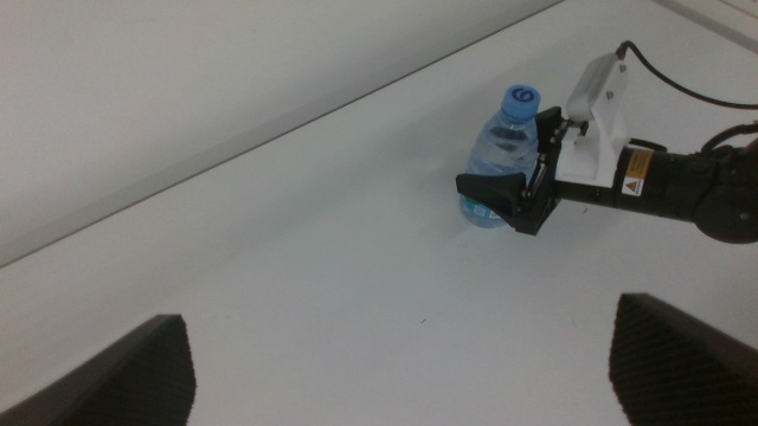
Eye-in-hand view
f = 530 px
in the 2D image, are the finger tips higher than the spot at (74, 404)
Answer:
Yes.
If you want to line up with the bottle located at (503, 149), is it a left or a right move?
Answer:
Right.
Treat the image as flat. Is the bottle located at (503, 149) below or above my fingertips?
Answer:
Above.
